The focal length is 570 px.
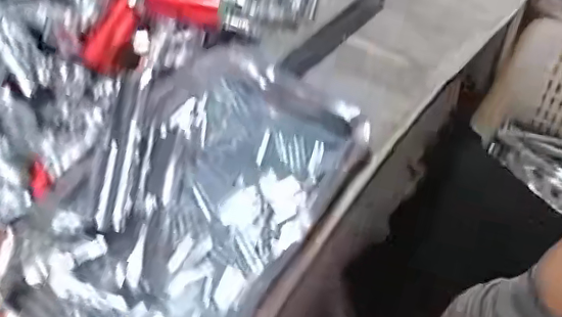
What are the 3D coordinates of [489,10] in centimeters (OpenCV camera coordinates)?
(19.7, -13.9, 51.0)

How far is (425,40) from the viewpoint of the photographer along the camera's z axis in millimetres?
504

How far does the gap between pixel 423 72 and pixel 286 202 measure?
0.171m

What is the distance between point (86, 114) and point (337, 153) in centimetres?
19.5

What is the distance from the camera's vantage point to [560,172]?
0.992m

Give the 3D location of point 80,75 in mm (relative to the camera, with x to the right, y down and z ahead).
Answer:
(-155, -66, 471)

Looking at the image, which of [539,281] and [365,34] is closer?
[539,281]

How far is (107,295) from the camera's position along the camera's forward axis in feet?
1.288

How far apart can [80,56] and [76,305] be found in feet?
0.643

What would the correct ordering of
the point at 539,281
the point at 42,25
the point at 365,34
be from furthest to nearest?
1. the point at 365,34
2. the point at 42,25
3. the point at 539,281

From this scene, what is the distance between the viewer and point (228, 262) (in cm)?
41.1

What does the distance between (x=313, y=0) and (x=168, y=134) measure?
19.2 centimetres

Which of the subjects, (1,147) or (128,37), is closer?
(1,147)

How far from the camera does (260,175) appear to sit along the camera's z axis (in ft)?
1.469

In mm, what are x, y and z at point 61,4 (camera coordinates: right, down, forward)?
(-170, -123, 473)

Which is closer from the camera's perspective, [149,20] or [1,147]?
[1,147]

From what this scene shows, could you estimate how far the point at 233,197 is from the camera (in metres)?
0.440

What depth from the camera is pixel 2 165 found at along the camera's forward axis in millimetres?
426

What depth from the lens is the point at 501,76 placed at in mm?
1004

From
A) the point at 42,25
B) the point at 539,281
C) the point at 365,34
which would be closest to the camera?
the point at 539,281

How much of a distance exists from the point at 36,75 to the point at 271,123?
17.9cm

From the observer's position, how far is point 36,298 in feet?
1.300

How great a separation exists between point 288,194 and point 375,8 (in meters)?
0.209
